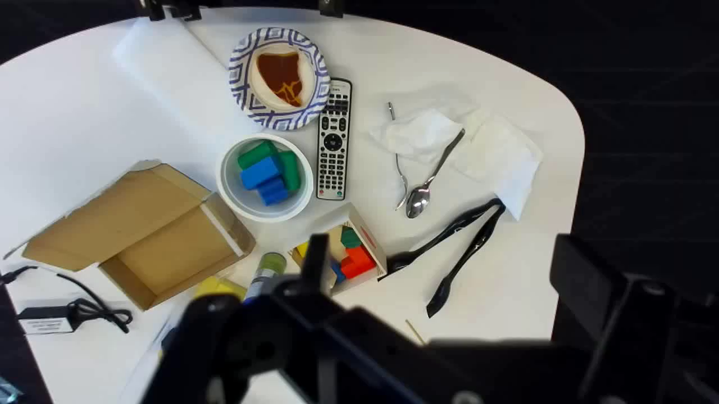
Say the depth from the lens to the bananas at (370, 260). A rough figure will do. I can't tell, because I don't see any bananas.
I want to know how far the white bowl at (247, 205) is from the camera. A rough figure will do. 712 mm
